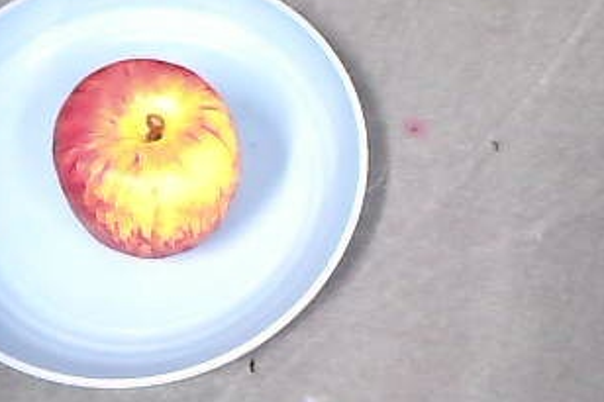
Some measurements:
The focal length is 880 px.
lens-to-plate at (77, 312) distance (cm): 37.4
the apple at (146, 146) to the plate at (77, 312) straight line (cm): 8.9
the apple at (146, 146) distance to camera (cm): 32.5
the apple at (146, 146) width (real) (cm): 6.8
